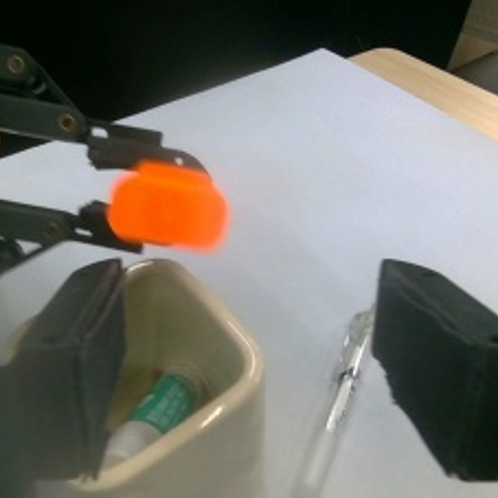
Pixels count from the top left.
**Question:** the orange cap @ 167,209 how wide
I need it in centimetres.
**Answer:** Just about 2.6cm.

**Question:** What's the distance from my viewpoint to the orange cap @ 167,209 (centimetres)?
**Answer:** Depth: 14.7cm.

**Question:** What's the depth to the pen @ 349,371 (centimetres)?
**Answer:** I'd estimate 27.3cm.

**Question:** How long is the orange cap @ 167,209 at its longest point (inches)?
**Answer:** That's around 1.4in.

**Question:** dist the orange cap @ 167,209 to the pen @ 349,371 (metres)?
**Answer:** roughly 0.175m

